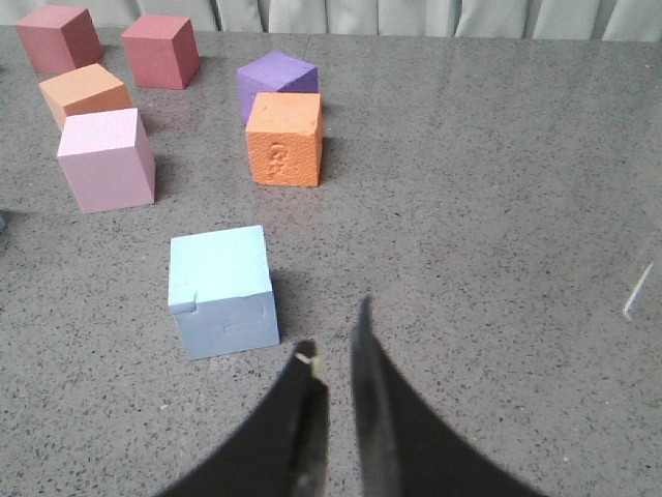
Would the gripper be moving toward the purple cube located at [276, 71] if it shifted to the right?
no

Is the paler block located at [221, 304] located left or right of the gripper in the camera view?
left

Compared to the paler block located at [221, 304], is the purple cube located at [276, 71] down or up on screen?
up

In terms of distance from the camera, is the paler block located at [221, 304] closer or farther than the purple cube located at [276, 71]?
closer

